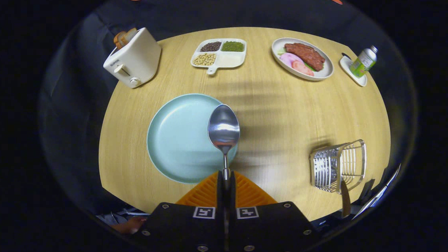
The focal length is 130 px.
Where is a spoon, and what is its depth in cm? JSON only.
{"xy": [222, 124], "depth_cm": 15.4}
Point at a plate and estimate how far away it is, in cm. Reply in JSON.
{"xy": [185, 157], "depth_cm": 26.0}
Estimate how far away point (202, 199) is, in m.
0.09
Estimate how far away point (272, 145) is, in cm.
25.6
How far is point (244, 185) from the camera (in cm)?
10.9
